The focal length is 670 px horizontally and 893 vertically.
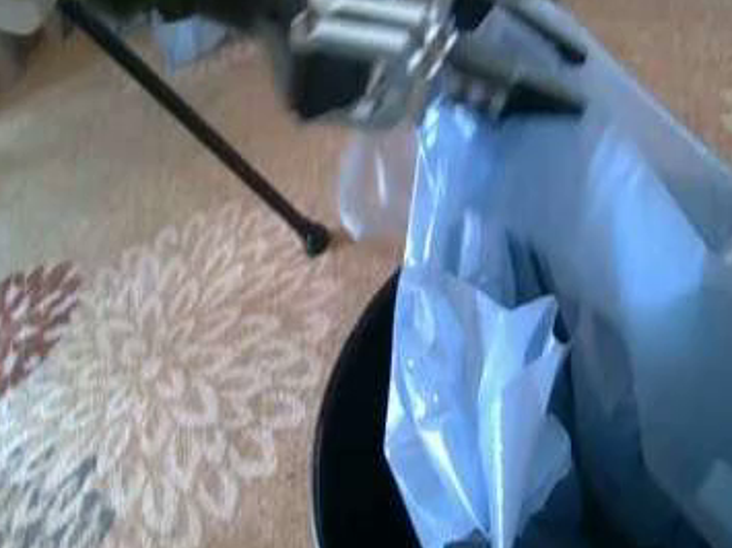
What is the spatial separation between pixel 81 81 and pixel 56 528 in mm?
884

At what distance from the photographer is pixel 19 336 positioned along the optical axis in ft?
3.02

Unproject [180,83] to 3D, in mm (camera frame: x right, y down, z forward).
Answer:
(-315, -245, 1224)

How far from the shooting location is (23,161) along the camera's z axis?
125.5 cm

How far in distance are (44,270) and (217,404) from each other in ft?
1.42

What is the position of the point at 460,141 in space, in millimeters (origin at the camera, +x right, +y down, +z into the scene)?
(41, -42, 282)

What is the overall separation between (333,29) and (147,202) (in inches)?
31.51

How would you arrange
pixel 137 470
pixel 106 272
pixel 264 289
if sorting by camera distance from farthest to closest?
pixel 106 272
pixel 264 289
pixel 137 470

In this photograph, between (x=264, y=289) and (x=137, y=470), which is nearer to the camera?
(x=137, y=470)

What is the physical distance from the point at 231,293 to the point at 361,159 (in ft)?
0.71

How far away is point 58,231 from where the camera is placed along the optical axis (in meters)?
1.05

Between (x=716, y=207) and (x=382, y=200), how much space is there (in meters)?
0.59

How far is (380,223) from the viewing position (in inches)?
31.48

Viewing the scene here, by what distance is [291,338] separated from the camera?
0.72 meters

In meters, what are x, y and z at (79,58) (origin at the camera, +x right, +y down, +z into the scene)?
(-0.578, -0.327, 1.470)

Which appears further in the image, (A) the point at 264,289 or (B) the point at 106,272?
(B) the point at 106,272

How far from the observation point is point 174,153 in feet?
3.53

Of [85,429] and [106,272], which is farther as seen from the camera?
[106,272]

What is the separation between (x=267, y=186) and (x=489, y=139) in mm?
512

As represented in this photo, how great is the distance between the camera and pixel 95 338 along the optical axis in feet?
2.79

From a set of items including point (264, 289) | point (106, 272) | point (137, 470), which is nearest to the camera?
point (137, 470)

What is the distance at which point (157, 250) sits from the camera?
922mm

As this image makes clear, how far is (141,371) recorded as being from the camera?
780 millimetres
